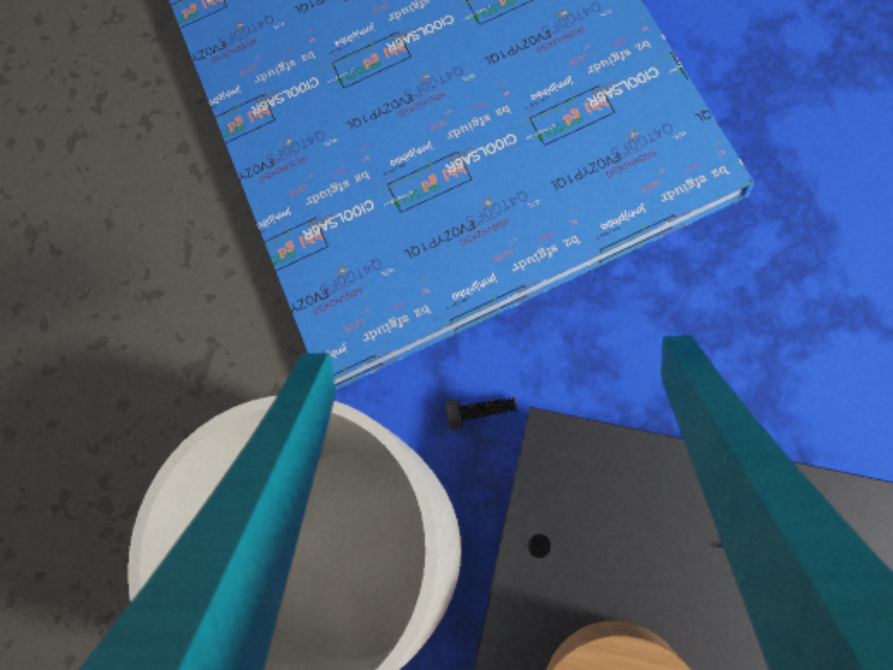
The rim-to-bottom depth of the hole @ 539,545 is 1.4 cm.
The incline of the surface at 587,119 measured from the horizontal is 0°.
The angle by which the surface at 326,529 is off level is 0°.
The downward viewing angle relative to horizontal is 73°.
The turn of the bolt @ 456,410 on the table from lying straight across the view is 8°.
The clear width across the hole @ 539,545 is 0.7 cm.
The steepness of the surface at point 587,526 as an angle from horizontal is 0°.
